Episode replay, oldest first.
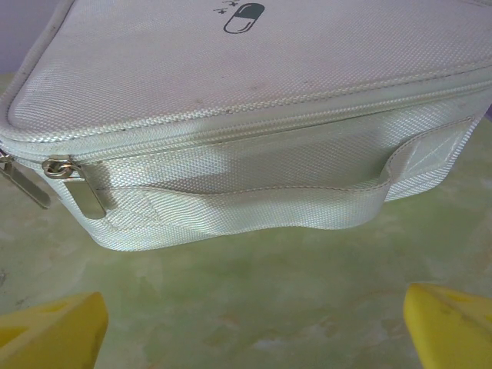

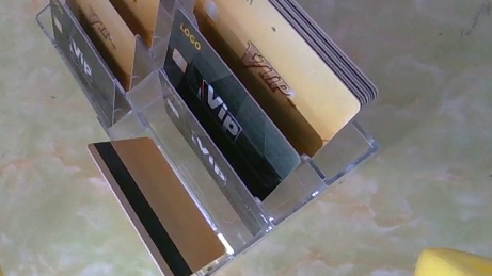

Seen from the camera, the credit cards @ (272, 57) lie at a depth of 16 cm.
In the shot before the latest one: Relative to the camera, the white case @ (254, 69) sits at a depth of 14 cm.
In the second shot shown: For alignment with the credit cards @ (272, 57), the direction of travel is right.
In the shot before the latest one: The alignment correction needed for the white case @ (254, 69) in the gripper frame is 0 cm to the right and 6 cm up.
